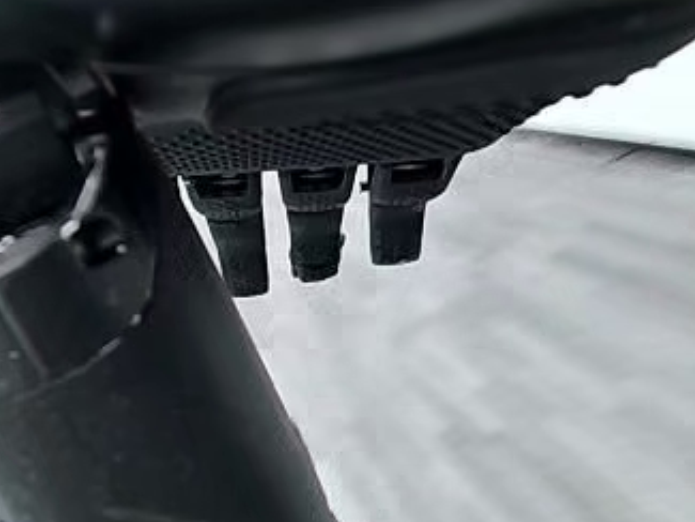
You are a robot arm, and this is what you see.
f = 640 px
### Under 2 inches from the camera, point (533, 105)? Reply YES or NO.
NO

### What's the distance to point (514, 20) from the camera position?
It's about 2 inches away.

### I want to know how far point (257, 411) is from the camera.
It's about 3 inches away.

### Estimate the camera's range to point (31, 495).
Roughly 2 inches.

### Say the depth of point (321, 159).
Depth: 3 inches.

